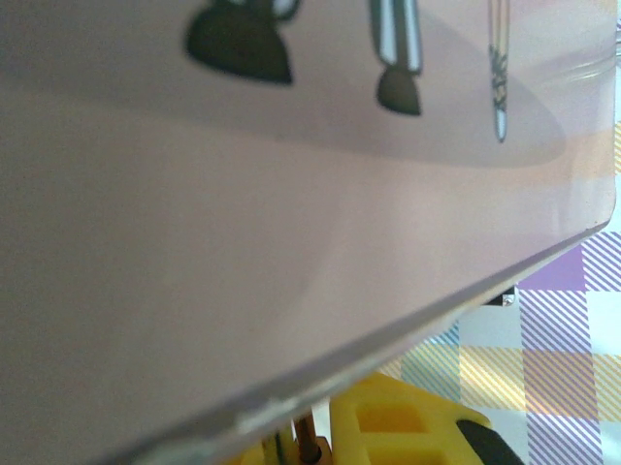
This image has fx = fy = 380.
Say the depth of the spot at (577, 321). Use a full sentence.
From where the picture was taken, the spot at (577, 321) is about 54.8 centimetres away.

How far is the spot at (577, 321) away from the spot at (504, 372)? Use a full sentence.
The 3D distance between the spot at (577, 321) and the spot at (504, 372) comes to 12.9 centimetres.

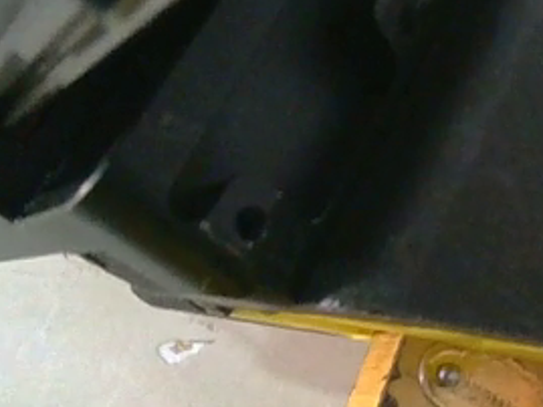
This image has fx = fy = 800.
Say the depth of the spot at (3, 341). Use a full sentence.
From where the picture was taken, the spot at (3, 341) is about 18.2 centimetres away.

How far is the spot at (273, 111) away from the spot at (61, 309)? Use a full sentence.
The 3D distance between the spot at (273, 111) and the spot at (61, 309) comes to 12.7 centimetres.

